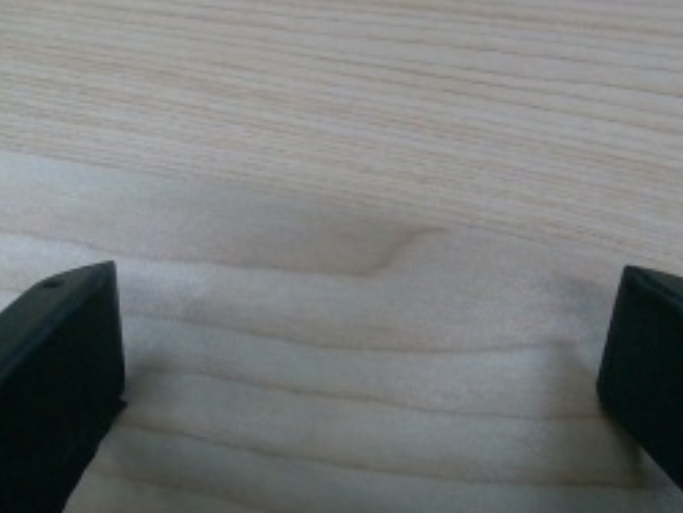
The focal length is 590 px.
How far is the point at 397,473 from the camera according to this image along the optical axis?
0.094 meters

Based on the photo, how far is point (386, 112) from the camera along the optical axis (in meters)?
0.131

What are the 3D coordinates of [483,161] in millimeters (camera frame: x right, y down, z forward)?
(29, -20, 125)

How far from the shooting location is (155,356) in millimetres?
101

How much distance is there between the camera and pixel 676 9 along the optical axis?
15.0 cm

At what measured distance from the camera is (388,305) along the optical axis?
10.8 cm

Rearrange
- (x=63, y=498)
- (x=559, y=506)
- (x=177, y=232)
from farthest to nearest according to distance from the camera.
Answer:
(x=177, y=232), (x=559, y=506), (x=63, y=498)

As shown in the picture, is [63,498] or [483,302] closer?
[63,498]

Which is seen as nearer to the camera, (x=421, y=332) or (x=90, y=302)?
(x=90, y=302)

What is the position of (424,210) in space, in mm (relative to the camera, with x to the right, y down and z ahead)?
(16, -9, 119)

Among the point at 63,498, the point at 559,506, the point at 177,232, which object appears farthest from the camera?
the point at 177,232

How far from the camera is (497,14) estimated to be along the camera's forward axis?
0.147 metres

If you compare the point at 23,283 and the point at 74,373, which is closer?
the point at 74,373

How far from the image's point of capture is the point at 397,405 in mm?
99

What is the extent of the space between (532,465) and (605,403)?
0.017m

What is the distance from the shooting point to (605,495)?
0.094 m

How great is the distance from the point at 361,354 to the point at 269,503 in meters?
0.029

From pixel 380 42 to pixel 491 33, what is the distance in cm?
2.7

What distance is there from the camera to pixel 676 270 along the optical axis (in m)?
0.115

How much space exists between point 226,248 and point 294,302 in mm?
17

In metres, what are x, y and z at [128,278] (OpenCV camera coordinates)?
(-0.040, 0.004, 0.108)

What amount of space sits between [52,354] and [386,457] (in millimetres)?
54

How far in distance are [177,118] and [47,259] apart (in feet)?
0.135
